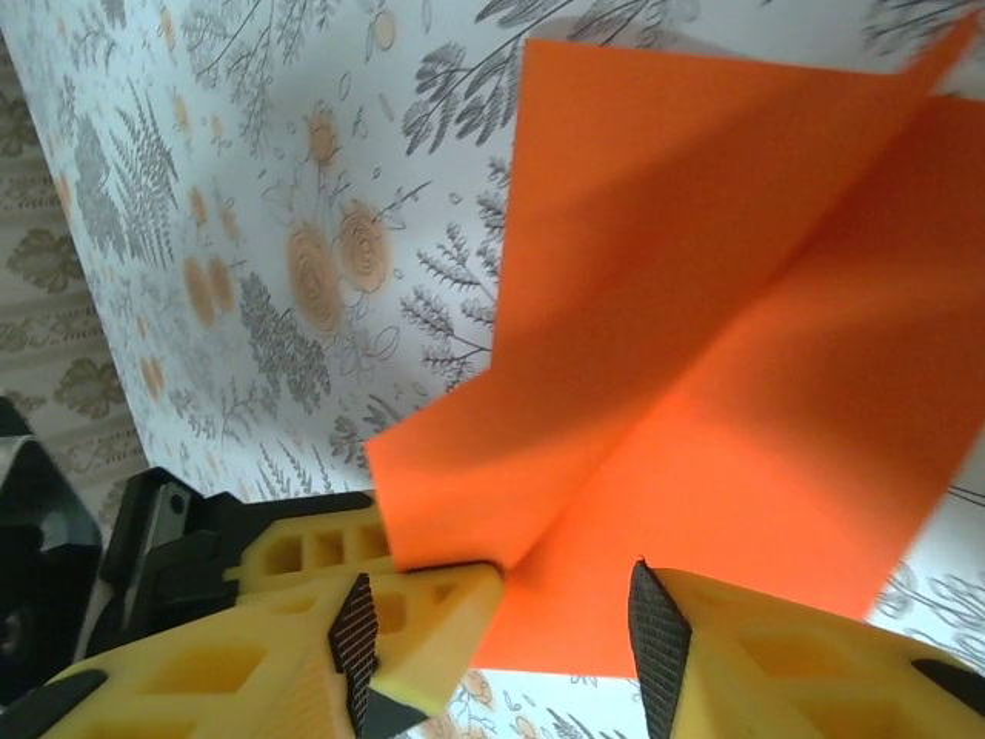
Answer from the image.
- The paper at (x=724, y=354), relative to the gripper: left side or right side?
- right
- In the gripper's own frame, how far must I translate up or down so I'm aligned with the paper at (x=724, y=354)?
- 0.028 m up
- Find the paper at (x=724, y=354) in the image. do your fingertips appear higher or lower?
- lower
